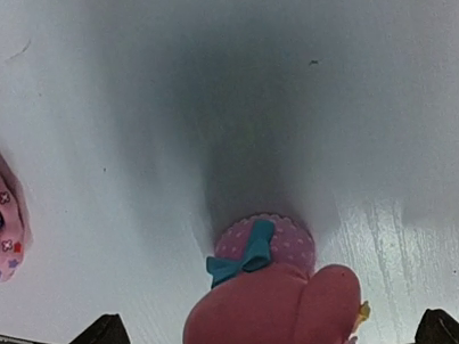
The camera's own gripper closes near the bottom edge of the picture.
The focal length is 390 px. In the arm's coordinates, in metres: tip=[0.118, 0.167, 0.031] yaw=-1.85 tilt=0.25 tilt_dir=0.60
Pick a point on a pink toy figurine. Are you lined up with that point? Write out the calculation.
Pink toy figurine: pixel (268, 337)
Spot straight below the gripper: (272, 339)
Gap right in the picture ≈ 0.000 m
Gap up in the picture ≈ 0.009 m
Picture right, in the arm's axes = (cos(yaw), sin(yaw)) = (cos(-1.85), sin(-1.85)) = (-0.276, -0.961)
Picture up, in the arm's axes = (-sin(yaw), cos(yaw)) = (0.961, -0.276)
Move = gap right · picture right + gap up · picture up = 0.000 · (-0.276, -0.961) + 0.009 · (0.961, -0.276) = (0.009, -0.002) m
New position = tip + move = (0.118, 0.167) + (0.009, -0.002) = (0.127, 0.165) m
Distance to move = √(0.009² + (-0.002)²) = 0.009 m
Lined up (within 0.02 m)? 0.009 < 0.02, so yes
